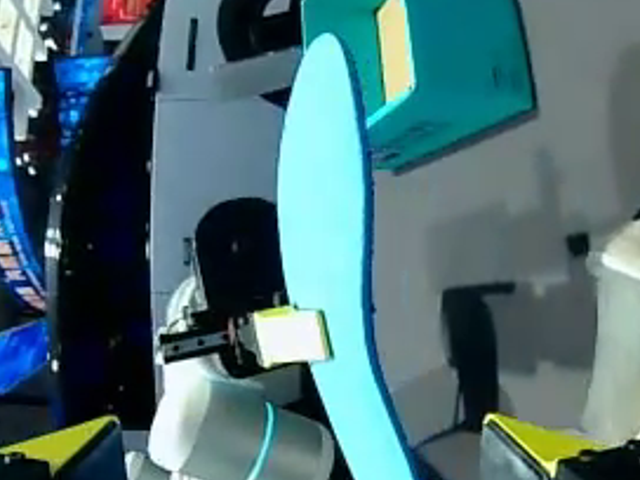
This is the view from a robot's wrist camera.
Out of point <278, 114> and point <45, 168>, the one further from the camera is point <45, 168>.
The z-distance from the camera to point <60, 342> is 243 cm.
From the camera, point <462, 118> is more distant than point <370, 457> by 29 cm.
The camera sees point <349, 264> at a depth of 19 cm.
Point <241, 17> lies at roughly 268 cm from the camera.
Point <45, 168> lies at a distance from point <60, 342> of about 429 cm.
